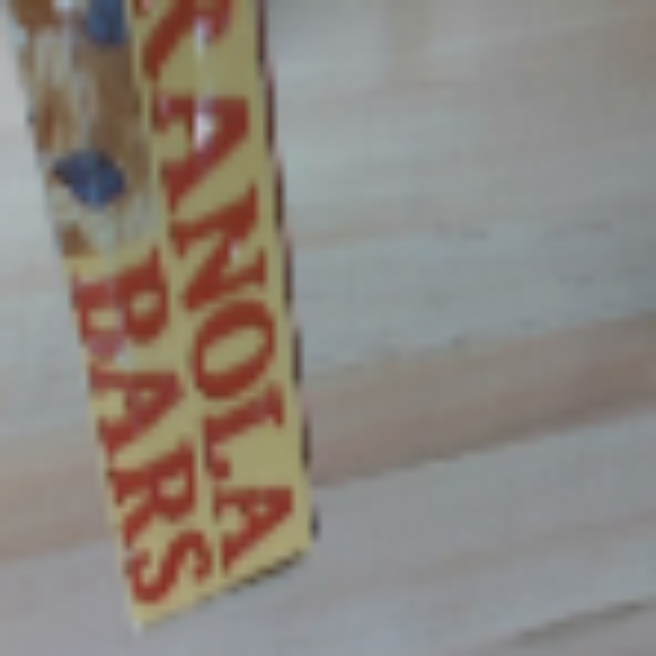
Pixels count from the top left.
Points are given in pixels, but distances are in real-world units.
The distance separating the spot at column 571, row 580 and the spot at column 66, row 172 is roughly 0.32 metres.
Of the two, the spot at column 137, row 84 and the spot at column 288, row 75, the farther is the spot at column 288, row 75.
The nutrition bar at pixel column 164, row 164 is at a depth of 0.16 metres.
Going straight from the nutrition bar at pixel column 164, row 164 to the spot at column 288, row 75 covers 0.15 metres.
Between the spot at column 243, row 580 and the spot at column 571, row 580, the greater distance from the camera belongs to the spot at column 571, row 580.
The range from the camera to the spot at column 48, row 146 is 0.15 metres.
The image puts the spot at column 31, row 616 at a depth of 0.35 metres.
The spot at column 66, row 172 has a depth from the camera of 0.15 metres.
